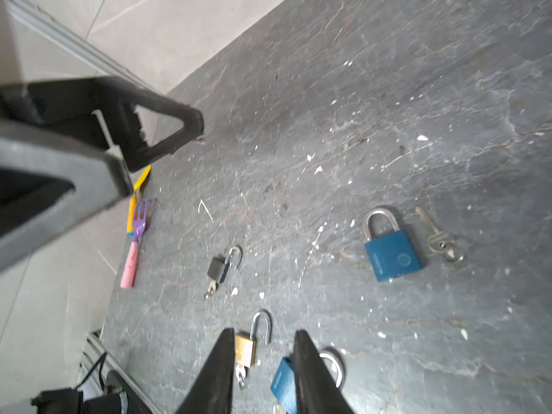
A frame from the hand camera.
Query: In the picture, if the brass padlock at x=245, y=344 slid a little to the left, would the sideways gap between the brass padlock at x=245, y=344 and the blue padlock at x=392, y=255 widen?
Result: yes
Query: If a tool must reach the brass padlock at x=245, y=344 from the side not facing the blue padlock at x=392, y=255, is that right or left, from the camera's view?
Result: left
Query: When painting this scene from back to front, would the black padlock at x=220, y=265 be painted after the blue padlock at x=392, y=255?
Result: no
